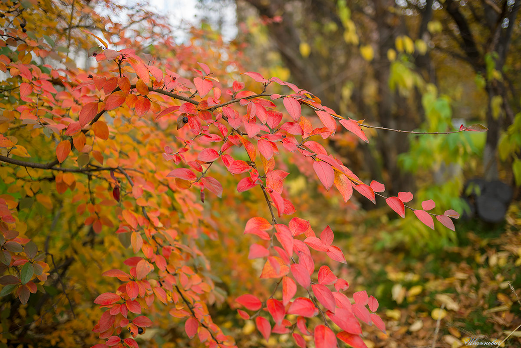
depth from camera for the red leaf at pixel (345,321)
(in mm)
394 millimetres
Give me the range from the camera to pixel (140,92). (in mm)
462 millimetres
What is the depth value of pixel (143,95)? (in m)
0.476 metres
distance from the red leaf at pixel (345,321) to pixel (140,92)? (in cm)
39.0 centimetres
